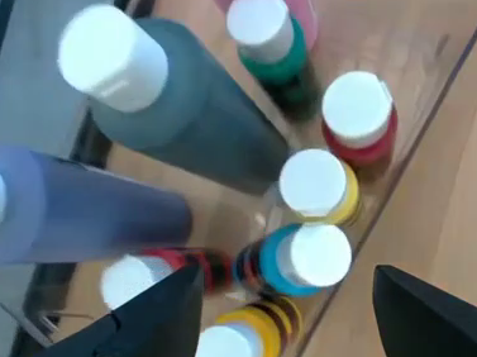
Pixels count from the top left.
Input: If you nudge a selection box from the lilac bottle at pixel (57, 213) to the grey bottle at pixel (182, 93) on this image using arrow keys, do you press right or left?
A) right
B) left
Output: A
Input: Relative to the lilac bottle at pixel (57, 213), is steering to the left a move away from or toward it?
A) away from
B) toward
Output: B
